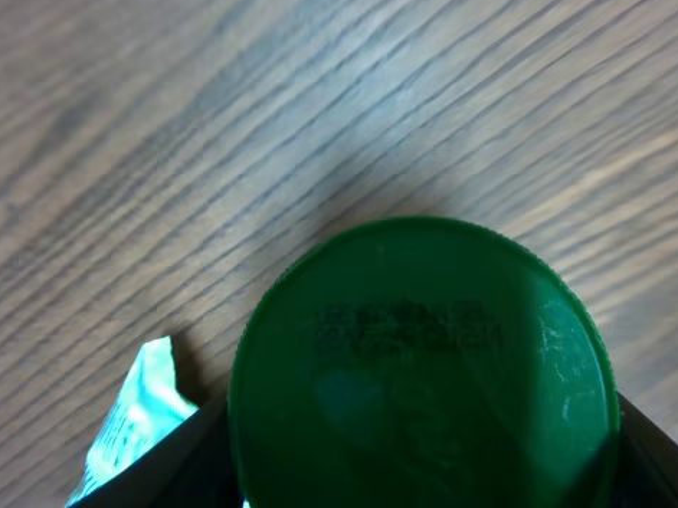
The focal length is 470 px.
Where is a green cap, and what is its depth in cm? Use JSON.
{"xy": [423, 395], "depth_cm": 7.4}
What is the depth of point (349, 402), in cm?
7.4
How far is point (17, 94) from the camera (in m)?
0.165
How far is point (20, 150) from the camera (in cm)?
16.8
